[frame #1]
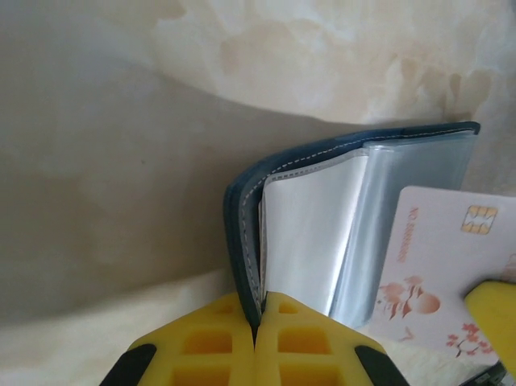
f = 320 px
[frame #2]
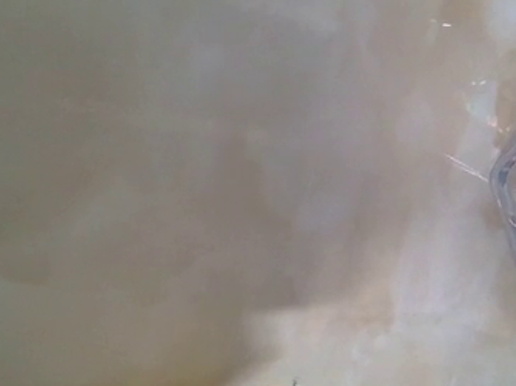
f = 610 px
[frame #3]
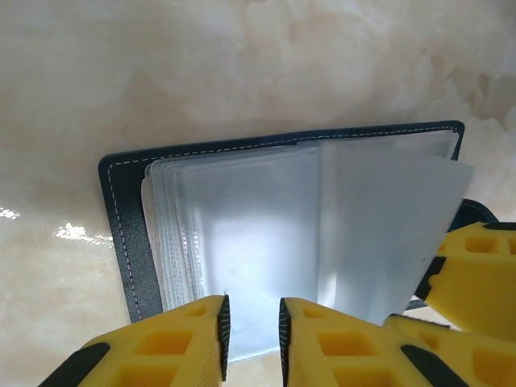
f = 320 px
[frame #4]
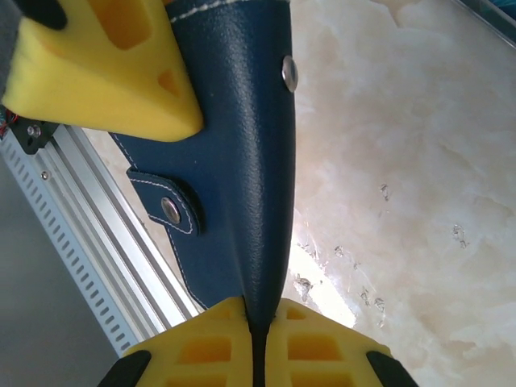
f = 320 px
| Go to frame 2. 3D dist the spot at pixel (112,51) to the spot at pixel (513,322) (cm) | 11.4 |
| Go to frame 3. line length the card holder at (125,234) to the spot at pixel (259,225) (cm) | 5.4 |
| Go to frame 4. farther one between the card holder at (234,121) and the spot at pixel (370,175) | spot at pixel (370,175) |
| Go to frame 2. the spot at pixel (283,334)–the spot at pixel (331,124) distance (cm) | 3.6 |
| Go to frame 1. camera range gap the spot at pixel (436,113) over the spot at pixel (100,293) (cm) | 5.3 |
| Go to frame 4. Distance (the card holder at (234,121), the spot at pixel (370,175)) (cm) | 17.7 |
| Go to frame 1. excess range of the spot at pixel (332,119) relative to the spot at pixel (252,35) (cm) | 2.6 |
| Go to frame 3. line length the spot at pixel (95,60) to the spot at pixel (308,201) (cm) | 9.7 |
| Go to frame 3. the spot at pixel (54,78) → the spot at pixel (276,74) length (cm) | 7.6 |
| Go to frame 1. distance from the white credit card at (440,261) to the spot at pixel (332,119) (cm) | 7.3 |
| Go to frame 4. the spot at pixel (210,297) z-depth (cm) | 12.1 |
